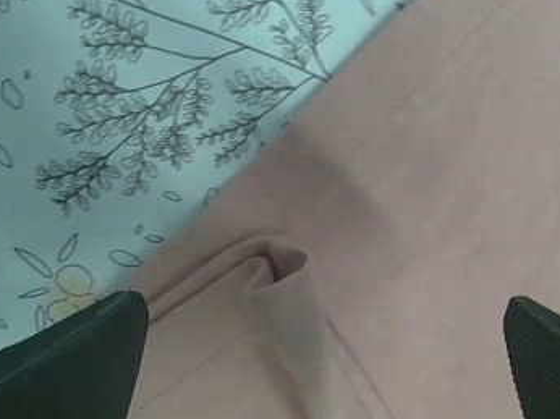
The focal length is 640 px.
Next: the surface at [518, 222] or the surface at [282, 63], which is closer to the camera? the surface at [282, 63]
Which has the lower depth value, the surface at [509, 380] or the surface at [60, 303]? the surface at [60, 303]
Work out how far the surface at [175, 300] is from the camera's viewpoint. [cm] 18.1 centimeters
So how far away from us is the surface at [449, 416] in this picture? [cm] 21.8 centimeters
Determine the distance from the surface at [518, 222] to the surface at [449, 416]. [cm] 7.3 centimeters
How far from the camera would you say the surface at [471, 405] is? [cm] 22.0 centimeters
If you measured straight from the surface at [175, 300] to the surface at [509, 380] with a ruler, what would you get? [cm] 12.4 centimeters
